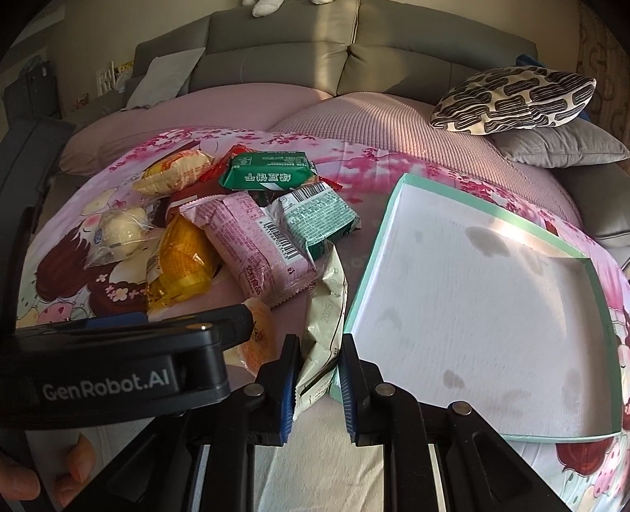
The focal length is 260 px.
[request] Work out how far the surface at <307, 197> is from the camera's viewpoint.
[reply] 21.4 cm.
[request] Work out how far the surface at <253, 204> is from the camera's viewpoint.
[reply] 19.1 cm.
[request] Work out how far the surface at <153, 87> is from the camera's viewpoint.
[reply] 86.8 cm.
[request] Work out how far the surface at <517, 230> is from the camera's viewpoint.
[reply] 23.0 cm.
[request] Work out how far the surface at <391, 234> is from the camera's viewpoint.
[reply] 23.1 cm.
